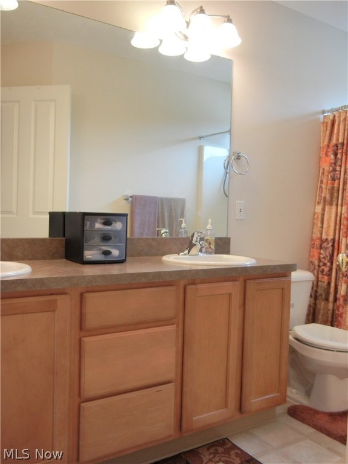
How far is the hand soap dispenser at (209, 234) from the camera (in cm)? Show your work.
Edges: (210, 218), (208, 254)
Actual size ≈ 19.4 cm
Apparent size = √((210 − 208)² + (254 − 218)²) = 36 px
Focal length ≈ 400 px
Depth = focal length × actual size ÷ apparent size = 400 × 19.4 ÷ 36 = 215.6 cm
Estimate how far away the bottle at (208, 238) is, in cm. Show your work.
Edges: (210, 219), (208, 254)
Actual size ≈ 19.3 cm
Apparent size = √((210 − 208)² + (254 − 219)²) = 35 px
Depth = focal length × actual size ÷ apparent size = 400 × 19.3 ÷ 35 = 220.6 cm
